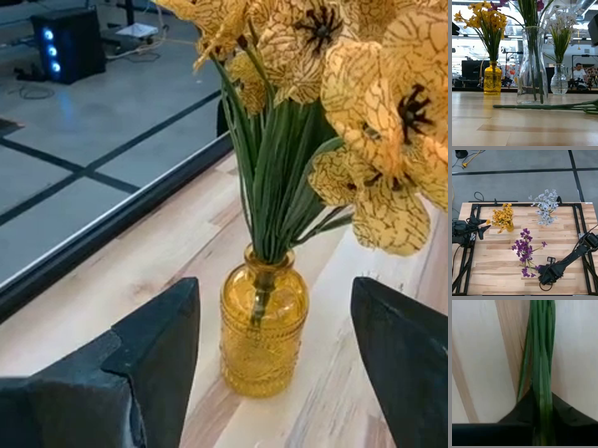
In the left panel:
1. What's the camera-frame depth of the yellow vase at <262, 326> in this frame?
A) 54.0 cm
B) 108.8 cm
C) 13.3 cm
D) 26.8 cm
D)
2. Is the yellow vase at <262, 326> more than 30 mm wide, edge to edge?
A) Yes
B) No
A)
